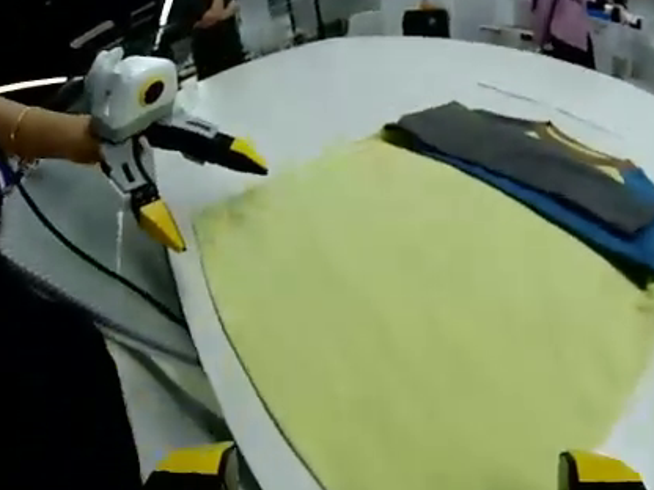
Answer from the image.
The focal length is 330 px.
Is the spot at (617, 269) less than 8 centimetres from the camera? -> no
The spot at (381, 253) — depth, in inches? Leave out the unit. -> 9.1
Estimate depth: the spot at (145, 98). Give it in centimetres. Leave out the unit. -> 24.0
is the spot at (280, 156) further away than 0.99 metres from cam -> no
